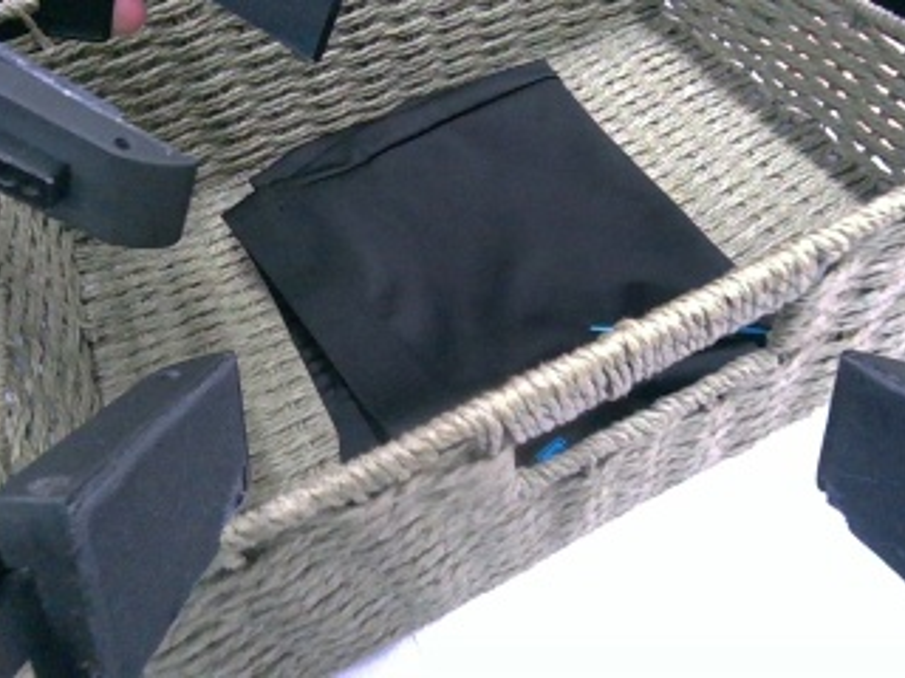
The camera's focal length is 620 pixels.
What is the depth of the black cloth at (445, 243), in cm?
28.3
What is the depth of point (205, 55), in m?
0.288
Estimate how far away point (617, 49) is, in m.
0.362
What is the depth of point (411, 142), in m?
0.292
